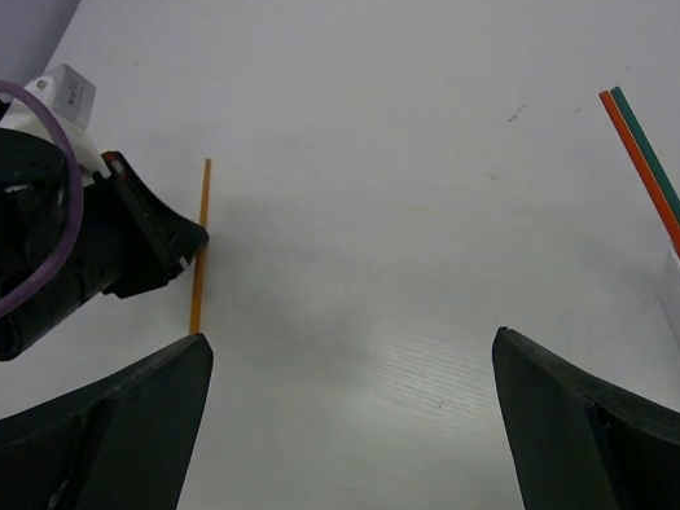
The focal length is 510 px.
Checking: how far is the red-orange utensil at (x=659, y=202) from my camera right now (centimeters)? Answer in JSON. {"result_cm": 31}
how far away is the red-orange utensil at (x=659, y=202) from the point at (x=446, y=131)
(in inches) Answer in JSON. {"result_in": 6}
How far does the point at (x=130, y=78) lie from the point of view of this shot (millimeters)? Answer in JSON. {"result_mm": 624}
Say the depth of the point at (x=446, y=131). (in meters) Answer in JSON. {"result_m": 0.40}
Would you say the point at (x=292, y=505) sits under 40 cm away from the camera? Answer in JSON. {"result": true}
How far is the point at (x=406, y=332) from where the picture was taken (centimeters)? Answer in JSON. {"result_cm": 35}
